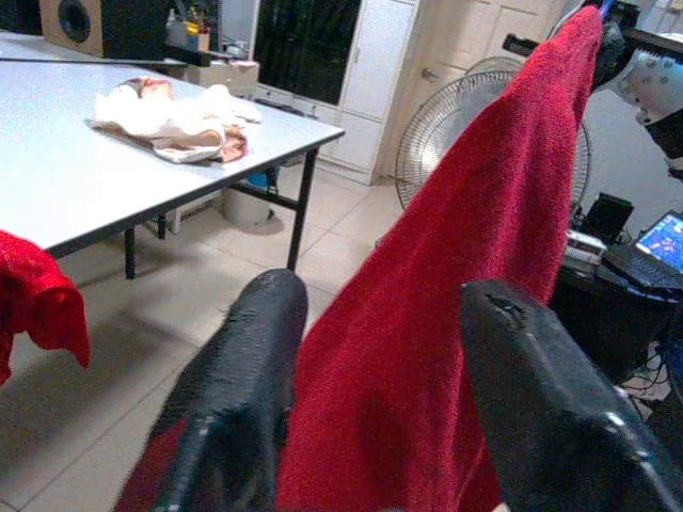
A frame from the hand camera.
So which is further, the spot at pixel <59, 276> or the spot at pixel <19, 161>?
spot at pixel <19, 161>
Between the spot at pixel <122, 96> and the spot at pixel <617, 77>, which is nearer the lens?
spot at pixel <617, 77>
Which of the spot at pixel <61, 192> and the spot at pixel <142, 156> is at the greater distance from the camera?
spot at pixel <142, 156>
